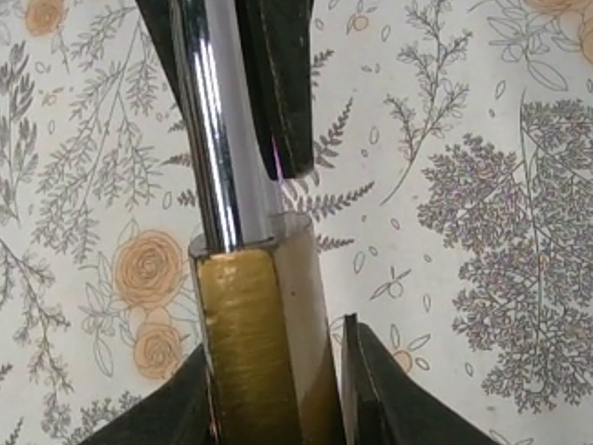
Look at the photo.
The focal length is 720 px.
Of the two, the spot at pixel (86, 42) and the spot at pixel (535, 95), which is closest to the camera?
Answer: The nearer one is the spot at pixel (535, 95).
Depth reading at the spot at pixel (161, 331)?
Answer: Somewhere near 0.347 meters.
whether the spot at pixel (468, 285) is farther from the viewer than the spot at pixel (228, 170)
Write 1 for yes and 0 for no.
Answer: 1
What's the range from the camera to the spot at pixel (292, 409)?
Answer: Estimated at 0.089 meters.
